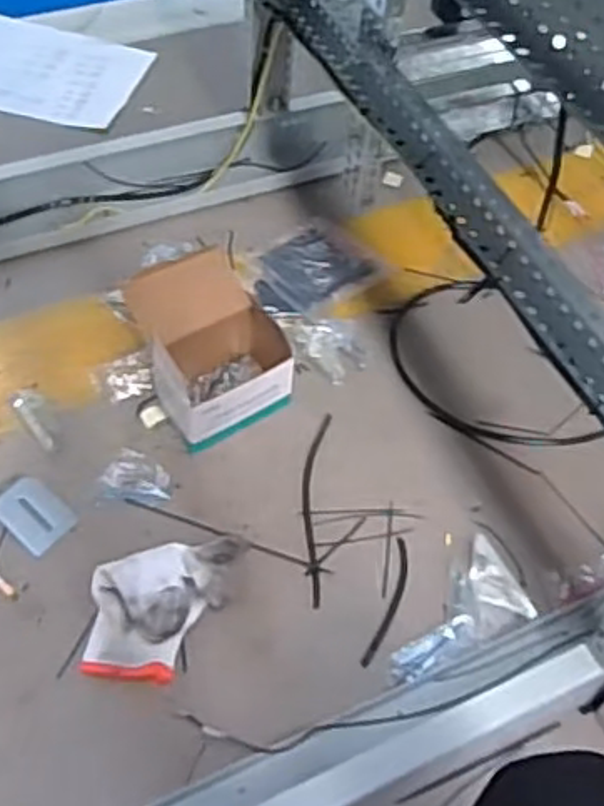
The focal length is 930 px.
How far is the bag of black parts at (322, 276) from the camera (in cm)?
114.7
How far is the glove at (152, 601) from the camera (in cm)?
84.9
